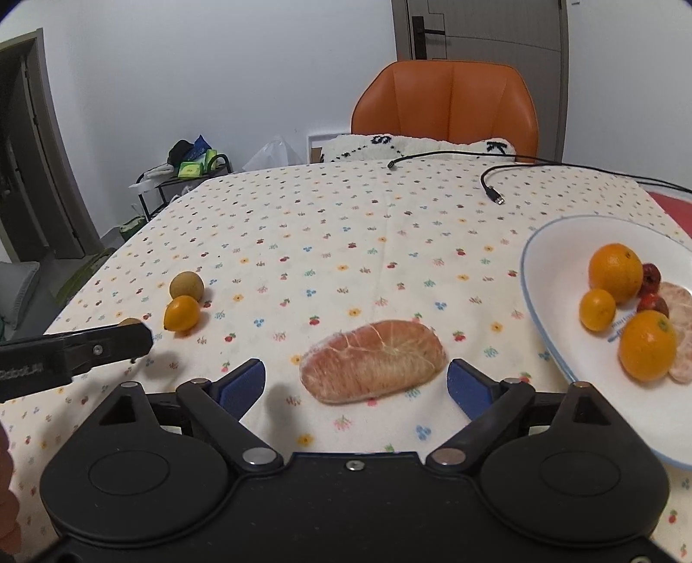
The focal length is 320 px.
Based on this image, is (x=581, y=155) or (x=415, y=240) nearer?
(x=415, y=240)

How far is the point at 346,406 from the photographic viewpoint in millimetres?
153

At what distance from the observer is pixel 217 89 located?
145.0 cm

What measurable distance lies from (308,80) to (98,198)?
6.573ft

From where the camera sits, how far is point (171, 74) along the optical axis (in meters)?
1.383

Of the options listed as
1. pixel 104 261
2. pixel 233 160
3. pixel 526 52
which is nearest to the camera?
pixel 526 52

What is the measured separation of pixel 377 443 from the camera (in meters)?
0.136

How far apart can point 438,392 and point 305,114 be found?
1698 mm

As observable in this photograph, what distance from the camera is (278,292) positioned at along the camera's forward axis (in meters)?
0.229

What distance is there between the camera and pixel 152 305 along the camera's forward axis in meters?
0.233

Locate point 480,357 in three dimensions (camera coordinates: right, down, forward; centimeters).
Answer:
(6.8, 3.9, 16.6)

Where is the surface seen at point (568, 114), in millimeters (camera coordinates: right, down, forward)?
(1097, -888, 1222)

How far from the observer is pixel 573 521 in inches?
1.27

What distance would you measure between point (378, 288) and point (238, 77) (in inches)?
69.60

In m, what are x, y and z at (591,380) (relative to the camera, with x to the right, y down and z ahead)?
(0.127, 0.050, 0.135)

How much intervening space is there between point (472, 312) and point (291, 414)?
0.123 m

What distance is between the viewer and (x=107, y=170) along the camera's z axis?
6.007ft

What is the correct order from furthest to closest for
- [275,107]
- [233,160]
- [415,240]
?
[233,160], [275,107], [415,240]

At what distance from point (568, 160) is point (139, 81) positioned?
101.33 inches

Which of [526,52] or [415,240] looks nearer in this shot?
[415,240]

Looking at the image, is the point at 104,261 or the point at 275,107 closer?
the point at 275,107

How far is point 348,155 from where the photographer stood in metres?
0.734

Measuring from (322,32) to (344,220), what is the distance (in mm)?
1506
